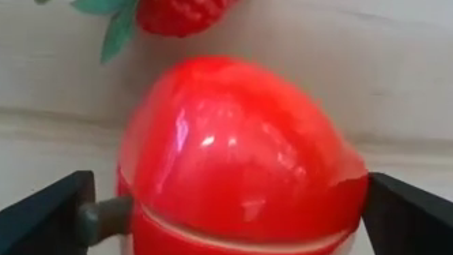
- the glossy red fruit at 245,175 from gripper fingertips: 3 cm
